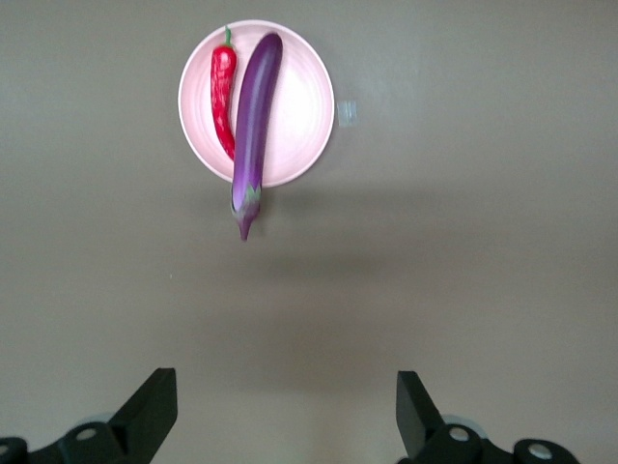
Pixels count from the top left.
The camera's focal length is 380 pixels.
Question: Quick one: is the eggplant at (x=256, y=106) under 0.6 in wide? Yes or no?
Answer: no

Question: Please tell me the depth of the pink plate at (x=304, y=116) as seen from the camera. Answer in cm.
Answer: ~48.5 cm

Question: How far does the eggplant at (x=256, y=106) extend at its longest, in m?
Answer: ~0.233 m

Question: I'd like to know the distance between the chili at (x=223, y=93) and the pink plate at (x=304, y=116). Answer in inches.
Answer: ~4.1 in

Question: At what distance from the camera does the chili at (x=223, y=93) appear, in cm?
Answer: ~46.4 cm

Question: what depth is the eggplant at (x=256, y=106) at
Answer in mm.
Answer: ~447 mm

